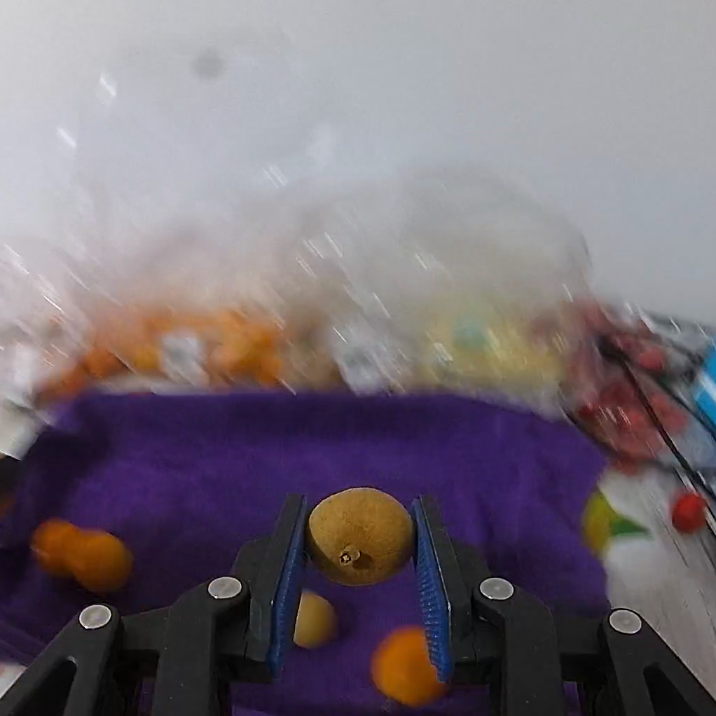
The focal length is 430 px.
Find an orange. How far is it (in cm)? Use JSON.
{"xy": [405, 675], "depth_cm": 14.0}
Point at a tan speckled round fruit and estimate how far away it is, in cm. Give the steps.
Location: (361, 532)
Edge pixels: (360, 487), (360, 585)
Size in the image = 585 - 487 = 98 px
Actual size: about 2.5 cm
Distance = focal length * actual size / size in the image = 430 * 2.5 / 98 = 11.0 cm
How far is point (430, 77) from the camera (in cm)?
30.3
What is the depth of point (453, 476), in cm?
25.3
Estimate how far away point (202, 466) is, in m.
0.277
